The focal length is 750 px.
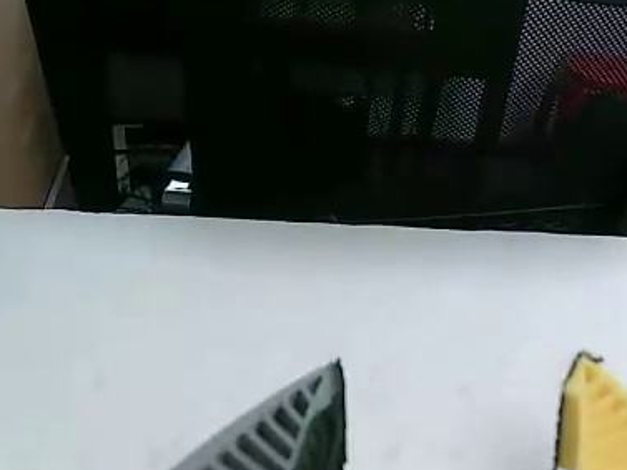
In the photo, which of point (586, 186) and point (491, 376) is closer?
point (491, 376)

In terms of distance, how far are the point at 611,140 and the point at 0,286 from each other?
529 mm

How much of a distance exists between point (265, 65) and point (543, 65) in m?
0.240

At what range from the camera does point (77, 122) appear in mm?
1809

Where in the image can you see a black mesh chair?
[479, 78]

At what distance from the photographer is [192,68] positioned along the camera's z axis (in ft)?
2.209

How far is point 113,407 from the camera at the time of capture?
364 mm

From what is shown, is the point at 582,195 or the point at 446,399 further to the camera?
the point at 582,195

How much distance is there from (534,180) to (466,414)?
0.408 meters

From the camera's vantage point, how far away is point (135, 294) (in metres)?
0.439

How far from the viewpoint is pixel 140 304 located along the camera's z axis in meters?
0.431

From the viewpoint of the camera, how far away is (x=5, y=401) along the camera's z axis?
0.369 metres

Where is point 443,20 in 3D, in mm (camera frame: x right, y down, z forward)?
(107, -177, 611)

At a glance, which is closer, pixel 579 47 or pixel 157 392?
pixel 157 392

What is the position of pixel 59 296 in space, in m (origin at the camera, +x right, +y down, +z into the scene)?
(-0.141, 0.034, 0.439)

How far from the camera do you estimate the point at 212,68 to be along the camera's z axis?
67.1 centimetres

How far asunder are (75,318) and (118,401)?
73 mm

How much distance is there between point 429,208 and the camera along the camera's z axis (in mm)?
728
